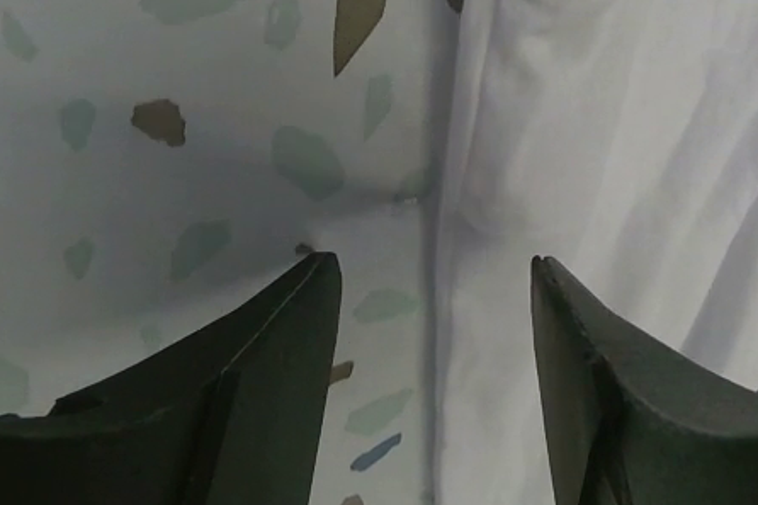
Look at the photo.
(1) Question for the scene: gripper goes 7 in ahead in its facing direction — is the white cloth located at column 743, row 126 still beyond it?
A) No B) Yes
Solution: A
